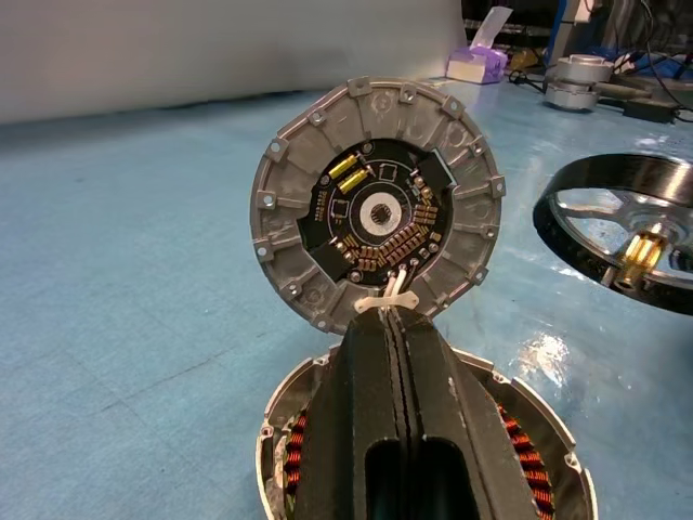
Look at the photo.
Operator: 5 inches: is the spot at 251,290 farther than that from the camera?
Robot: Yes
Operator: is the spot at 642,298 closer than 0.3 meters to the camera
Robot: Yes
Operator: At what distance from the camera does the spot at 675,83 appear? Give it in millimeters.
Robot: ~876 millimeters
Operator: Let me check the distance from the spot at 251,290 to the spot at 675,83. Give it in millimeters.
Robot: ~1054 millimeters
